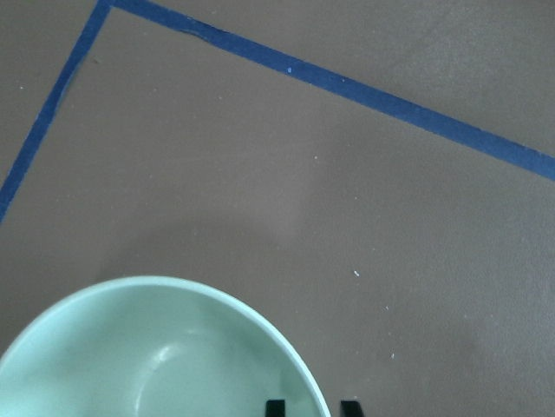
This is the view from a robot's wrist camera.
Prompt: What depth does the camera see point (410, 114) at? A rough figure will do. Answer in a sentence.
Response: It's 0.20 m away.

Prompt: Guess how far point (272, 109) is from the lens. A rough figure will do. Answer in a sentence.
Response: I'd say 0.20 m.

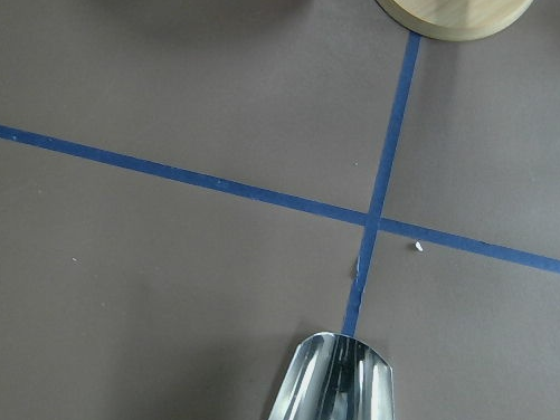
Prompt: What depth does the camera see point (500, 43) at? A rough figure will do. Answer in a sentence.
Response: It's 0.42 m away.

Prompt: Guess how far point (362, 248) is from the lens. A rough figure will do. Answer in a sentence.
Response: I'd say 0.40 m.

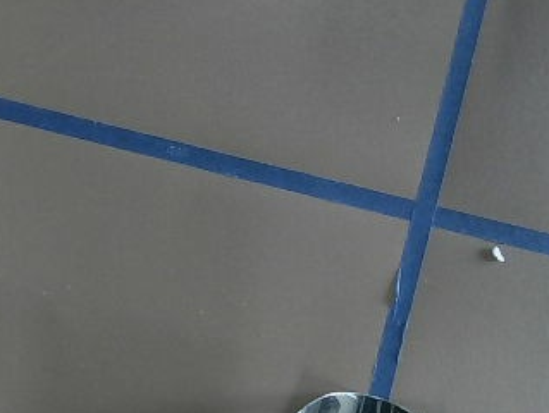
Prompt: What depth does the camera see point (138, 141) at? A rough figure will do. Answer in a sentence.
Response: It's 0.38 m away.

Prompt: Guess how far point (90, 389) is from the lens. A rough figure will do. Answer in a sentence.
Response: I'd say 0.36 m.

